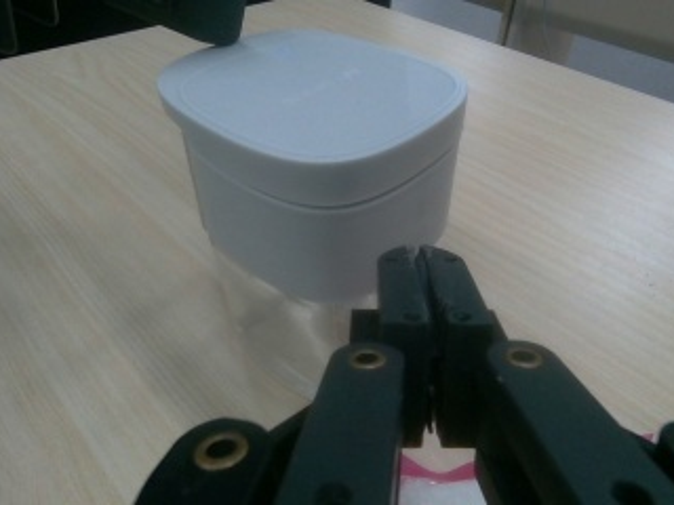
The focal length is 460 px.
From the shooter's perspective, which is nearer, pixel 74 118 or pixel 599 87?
pixel 74 118

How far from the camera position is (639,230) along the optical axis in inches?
10.28

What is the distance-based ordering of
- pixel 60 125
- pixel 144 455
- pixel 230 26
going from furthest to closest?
pixel 60 125
pixel 144 455
pixel 230 26

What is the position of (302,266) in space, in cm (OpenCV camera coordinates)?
(-0.9, 0.4, 11.9)

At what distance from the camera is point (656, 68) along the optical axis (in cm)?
185.1

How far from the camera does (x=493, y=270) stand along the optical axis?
23.9 centimetres

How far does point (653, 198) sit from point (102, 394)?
0.330m

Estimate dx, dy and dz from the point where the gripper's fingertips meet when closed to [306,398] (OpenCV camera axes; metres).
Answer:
(-0.030, 0.053, 0.077)

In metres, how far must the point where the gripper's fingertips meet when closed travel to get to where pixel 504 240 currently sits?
0.165

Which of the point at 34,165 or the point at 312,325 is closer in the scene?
the point at 312,325

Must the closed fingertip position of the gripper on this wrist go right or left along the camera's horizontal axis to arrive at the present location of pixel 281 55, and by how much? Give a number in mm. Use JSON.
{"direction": "left", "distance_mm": 36}

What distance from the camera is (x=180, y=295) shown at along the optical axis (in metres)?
0.229

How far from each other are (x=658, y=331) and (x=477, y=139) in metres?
0.183

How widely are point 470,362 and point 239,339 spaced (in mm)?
154

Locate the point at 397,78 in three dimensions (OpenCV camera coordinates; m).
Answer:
(0.019, -0.054, 0.140)

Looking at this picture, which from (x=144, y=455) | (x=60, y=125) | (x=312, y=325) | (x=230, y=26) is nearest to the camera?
(x=230, y=26)

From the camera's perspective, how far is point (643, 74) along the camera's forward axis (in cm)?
189.3

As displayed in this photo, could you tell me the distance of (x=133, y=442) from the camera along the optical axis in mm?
178

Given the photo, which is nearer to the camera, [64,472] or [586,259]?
[64,472]

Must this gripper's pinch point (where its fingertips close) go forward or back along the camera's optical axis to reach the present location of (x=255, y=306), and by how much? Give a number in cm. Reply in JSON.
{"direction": "forward", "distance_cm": 11.3}

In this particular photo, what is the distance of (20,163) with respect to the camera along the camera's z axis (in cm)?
31.1

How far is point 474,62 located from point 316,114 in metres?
0.380

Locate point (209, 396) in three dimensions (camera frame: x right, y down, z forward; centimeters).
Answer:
(-5.1, 5.9, 19.1)

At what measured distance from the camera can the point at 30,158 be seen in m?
0.314

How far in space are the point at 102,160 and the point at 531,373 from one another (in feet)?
1.045

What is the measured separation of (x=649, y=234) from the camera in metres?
0.259

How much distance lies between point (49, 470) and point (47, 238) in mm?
133
